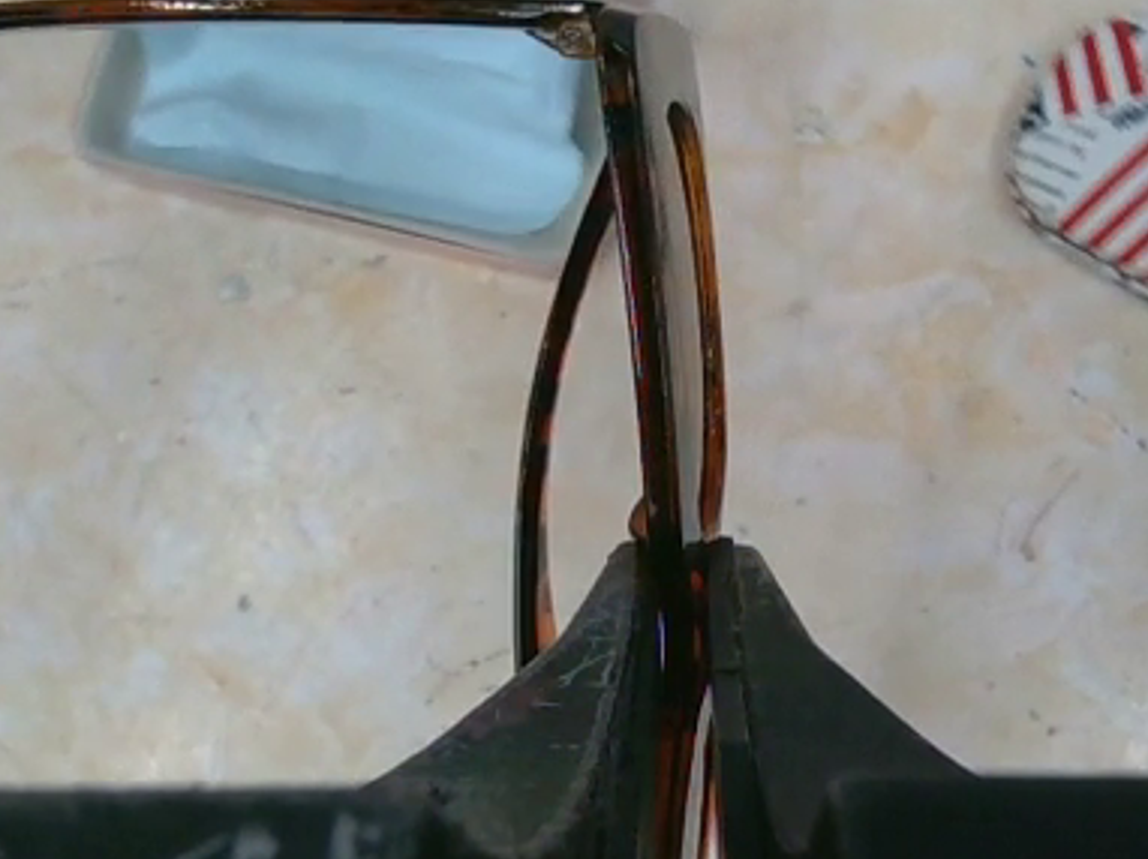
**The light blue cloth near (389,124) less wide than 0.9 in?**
no

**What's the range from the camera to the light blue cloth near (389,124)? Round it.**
About 34 cm.

